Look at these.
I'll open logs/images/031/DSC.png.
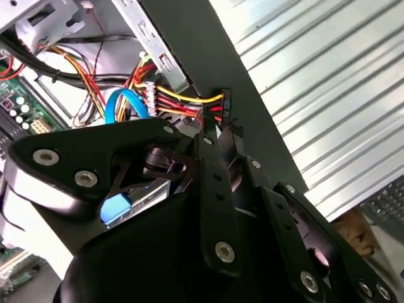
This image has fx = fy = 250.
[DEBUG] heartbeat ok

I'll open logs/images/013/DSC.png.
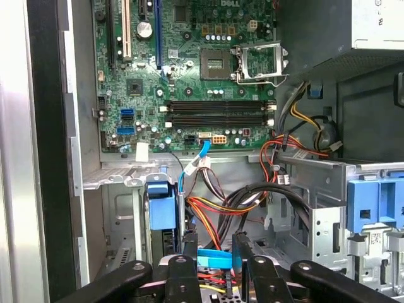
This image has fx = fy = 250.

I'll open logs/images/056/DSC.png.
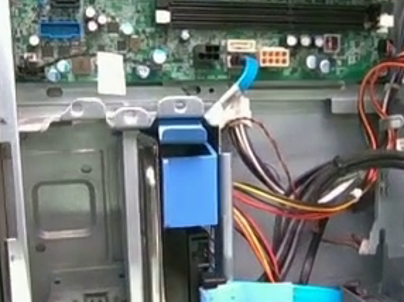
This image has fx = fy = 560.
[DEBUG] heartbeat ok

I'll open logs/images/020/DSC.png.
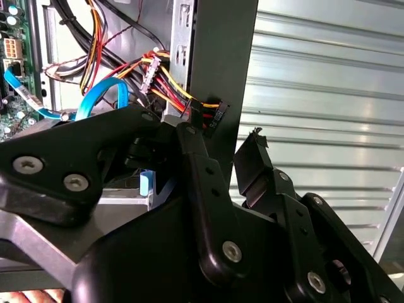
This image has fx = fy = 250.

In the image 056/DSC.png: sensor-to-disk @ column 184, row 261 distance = 216 millimetres.
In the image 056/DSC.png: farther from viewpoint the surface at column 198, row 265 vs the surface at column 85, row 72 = The surface at column 85, row 72.
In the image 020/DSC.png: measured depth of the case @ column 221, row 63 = 156 millimetres.
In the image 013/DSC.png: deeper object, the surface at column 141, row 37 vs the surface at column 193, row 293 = The surface at column 141, row 37.
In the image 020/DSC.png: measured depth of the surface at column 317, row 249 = 81 millimetres.
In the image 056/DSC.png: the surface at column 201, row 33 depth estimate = 348 millimetres.
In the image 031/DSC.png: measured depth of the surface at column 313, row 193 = 444 millimetres.
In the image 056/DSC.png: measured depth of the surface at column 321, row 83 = 379 millimetres.
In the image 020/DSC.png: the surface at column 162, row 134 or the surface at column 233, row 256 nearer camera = The surface at column 233, row 256.
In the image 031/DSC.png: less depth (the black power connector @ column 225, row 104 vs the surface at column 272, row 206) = The surface at column 272, row 206.
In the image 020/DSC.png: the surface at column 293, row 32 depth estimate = 331 millimetres.
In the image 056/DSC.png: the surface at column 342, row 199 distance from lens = 333 millimetres.
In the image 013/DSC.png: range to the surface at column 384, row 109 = 304 millimetres.
